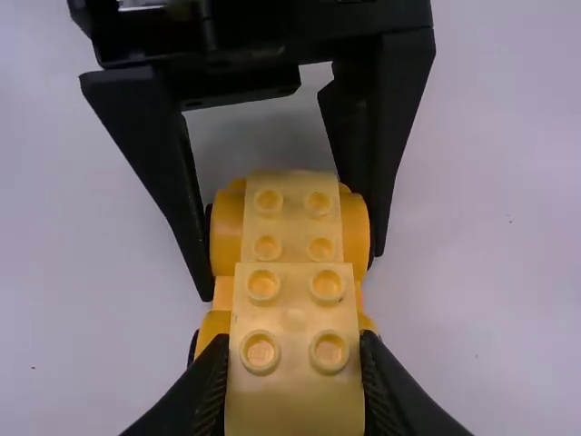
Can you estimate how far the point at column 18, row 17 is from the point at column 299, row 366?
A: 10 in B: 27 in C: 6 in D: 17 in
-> A
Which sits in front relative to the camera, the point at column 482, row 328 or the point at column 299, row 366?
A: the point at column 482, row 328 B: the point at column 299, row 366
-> B
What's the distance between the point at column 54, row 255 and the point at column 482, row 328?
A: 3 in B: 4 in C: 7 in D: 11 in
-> C
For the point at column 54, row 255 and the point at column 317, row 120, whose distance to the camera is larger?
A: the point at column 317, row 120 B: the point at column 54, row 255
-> A
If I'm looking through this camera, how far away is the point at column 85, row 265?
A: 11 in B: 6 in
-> B
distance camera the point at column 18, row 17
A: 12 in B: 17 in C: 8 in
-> C
